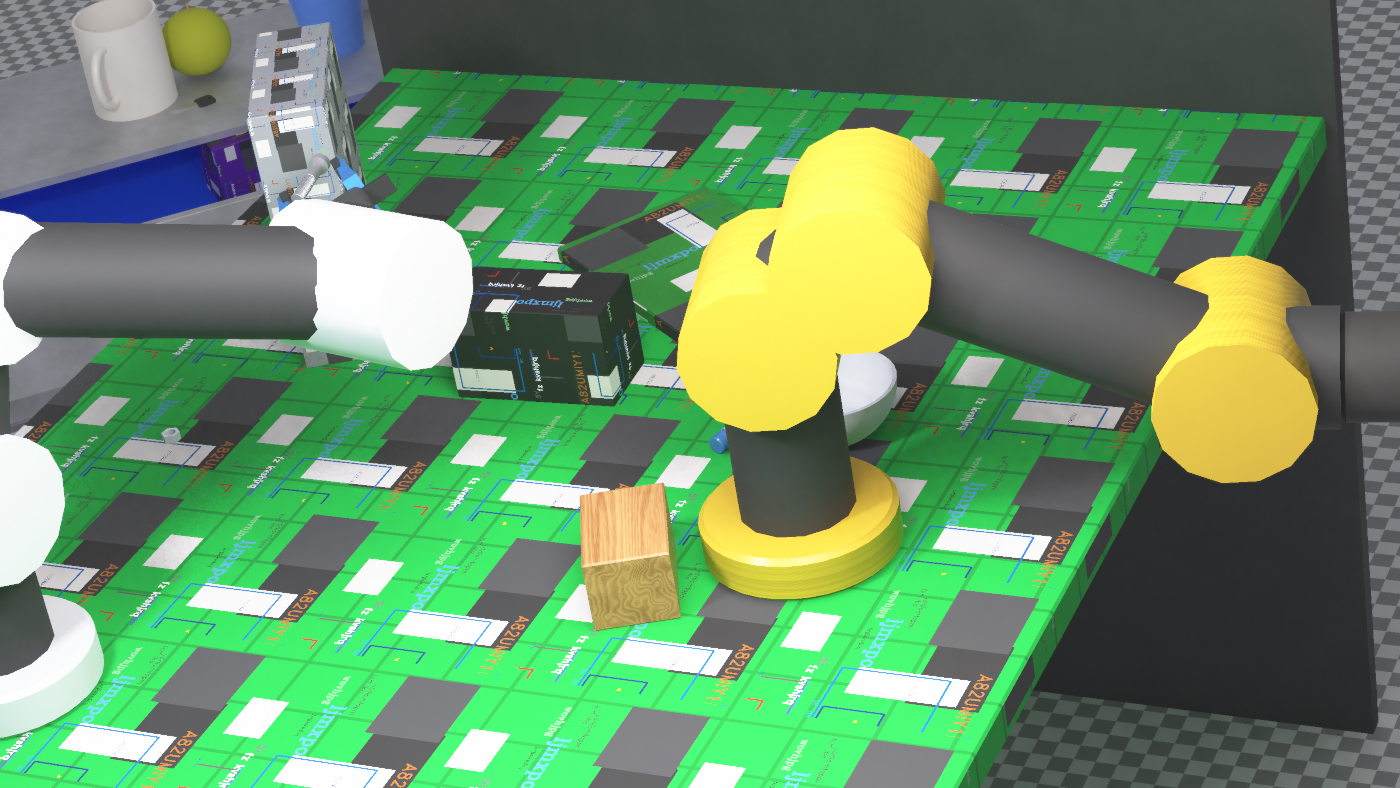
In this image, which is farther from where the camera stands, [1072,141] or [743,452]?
[1072,141]

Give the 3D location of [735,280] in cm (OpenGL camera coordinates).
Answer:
(2.3, 7.5, -221.6)

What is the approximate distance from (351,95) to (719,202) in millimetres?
896

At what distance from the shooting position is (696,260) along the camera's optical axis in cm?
272.8

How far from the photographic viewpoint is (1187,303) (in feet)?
7.274

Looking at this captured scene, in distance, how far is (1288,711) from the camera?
124.00 inches

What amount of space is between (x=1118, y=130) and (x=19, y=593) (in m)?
1.044

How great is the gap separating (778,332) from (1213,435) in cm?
29.4

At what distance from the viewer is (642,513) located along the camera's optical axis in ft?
7.650

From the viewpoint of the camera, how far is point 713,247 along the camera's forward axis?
2287mm

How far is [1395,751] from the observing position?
309.7 centimetres

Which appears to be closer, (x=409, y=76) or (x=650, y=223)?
(x=650, y=223)

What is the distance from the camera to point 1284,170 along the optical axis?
8.970 ft

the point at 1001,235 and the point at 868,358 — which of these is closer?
the point at 1001,235

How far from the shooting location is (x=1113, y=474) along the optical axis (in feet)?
7.829

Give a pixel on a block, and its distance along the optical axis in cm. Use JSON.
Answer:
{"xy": [629, 557], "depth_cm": 228.7}

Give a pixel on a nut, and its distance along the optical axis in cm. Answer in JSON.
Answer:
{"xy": [171, 435], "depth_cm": 262.2}

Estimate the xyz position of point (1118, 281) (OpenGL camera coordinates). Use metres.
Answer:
(0.276, 0.074, -2.213)

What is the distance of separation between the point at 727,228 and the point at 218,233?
13.55 inches
